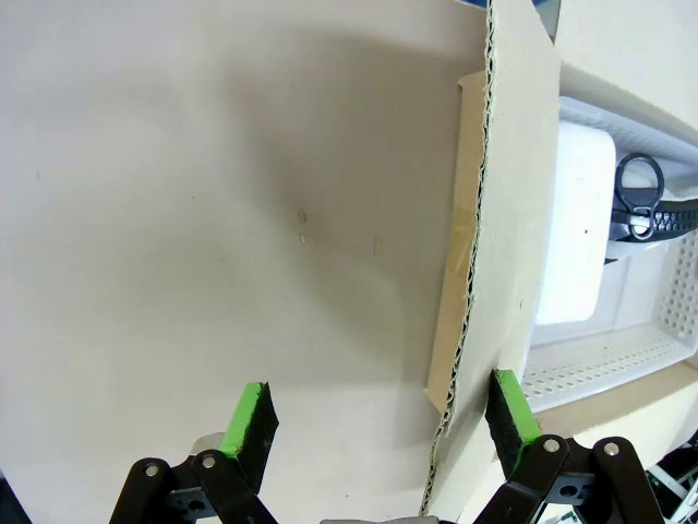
When the basket near (611, 349) and the spot at (43, 63) are compared by distance to the camera, the closer is the spot at (43, 63).
The spot at (134, 292) has a depth from the camera of 24.7 cm.
The actual distance between the spot at (43, 63) and the basket near (611, 349) is close to 56.1 cm.
From where the picture was taken, the spot at (636, 399) is about 29.5 cm away.
In camera coordinates, the spot at (551, 394) has a depth of 29.8 cm.
